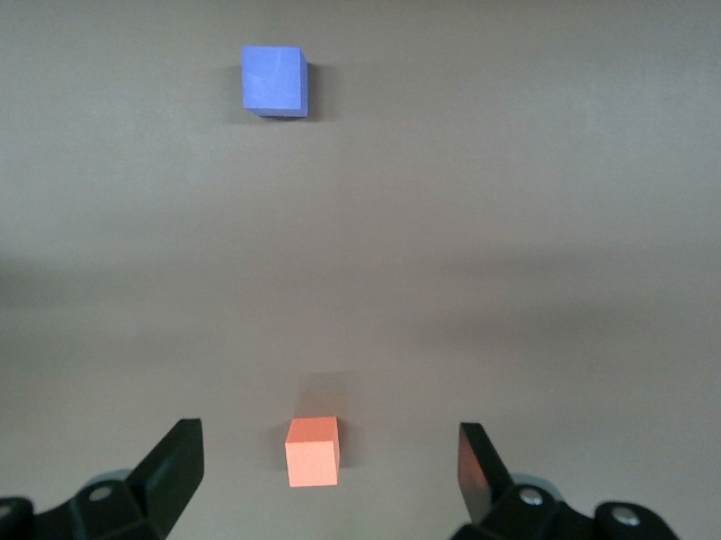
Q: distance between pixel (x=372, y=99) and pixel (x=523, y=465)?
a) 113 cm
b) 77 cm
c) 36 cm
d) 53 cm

d)

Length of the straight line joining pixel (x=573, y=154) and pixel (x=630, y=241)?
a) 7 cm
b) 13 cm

b)

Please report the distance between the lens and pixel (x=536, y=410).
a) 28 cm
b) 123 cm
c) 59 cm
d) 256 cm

c)

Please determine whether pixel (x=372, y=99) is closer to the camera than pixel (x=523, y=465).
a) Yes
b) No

a)

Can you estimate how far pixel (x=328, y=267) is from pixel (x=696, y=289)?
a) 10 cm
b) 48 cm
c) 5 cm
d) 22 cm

b)

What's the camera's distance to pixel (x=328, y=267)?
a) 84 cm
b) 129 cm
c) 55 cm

c)

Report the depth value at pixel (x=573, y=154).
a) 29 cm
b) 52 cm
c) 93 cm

b)

